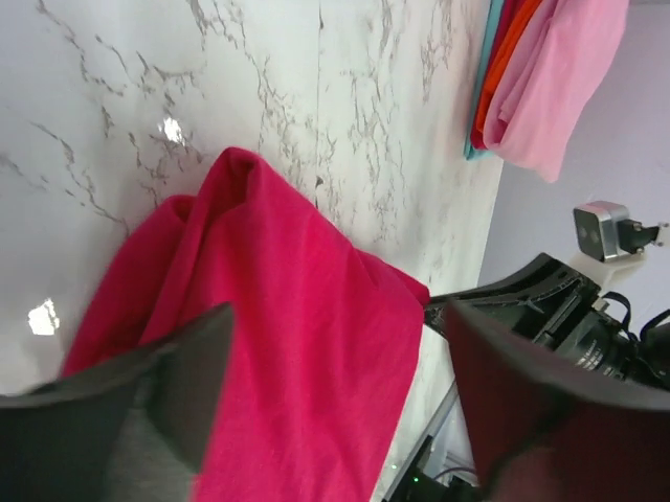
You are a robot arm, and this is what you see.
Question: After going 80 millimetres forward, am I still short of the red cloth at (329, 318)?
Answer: no

